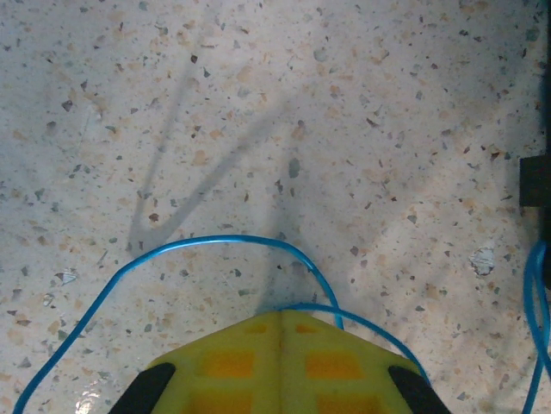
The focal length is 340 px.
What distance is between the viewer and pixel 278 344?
0.07 m

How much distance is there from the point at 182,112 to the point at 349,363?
0.247 feet

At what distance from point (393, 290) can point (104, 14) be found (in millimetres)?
113

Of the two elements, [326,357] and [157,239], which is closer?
[326,357]

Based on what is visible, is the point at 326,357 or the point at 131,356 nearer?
the point at 326,357

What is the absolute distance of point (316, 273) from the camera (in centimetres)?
9.6

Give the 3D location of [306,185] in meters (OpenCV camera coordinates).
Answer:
(0.009, -0.006, 0.096)

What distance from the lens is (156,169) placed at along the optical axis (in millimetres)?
92

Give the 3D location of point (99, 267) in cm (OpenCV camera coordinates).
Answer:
(-4.8, 1.7, 9.1)

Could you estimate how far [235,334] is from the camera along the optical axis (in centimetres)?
7.6

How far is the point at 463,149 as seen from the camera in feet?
0.33

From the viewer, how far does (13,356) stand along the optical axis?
8.9 cm

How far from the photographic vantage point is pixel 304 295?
3.76 inches

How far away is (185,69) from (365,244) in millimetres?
71

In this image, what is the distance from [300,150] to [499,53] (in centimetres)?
6.9

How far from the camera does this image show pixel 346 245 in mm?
97

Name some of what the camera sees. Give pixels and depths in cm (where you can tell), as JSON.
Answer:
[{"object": "speckled table", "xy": [362, 120], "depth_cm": 9.7}, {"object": "blue cable", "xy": [215, 240]}]
